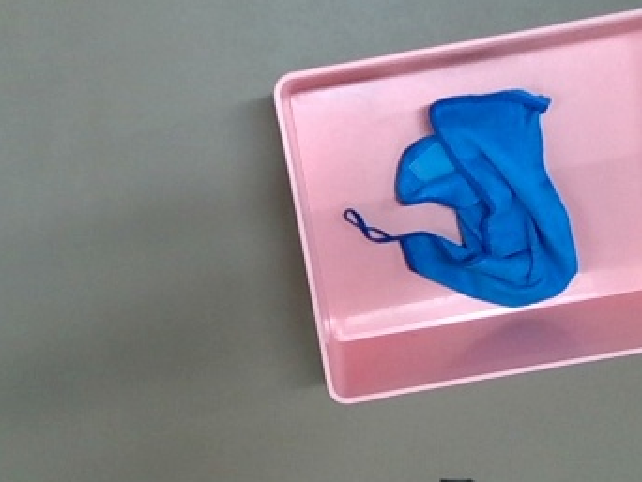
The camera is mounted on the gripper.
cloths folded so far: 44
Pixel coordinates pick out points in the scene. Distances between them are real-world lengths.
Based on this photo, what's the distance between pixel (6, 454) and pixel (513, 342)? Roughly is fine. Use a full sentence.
Between pixel (6, 454) and pixel (513, 342), the distance is 0.45 m.
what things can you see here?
a pink tray, a blue cloth item with a thin loop, and a plain grey surface.
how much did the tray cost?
i can't tell its price from a photo.
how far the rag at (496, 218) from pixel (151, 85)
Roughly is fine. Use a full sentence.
Measured point to point, the rag at (496, 218) and pixel (151, 85) are 0.30 m apart.
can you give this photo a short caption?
a crumpled blue cloth lying in a pink tray on a grey surface.
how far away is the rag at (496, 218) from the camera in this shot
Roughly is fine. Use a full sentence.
The rag at (496, 218) lies at roughly 0.58 m from the camera.
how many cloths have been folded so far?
44 cloths
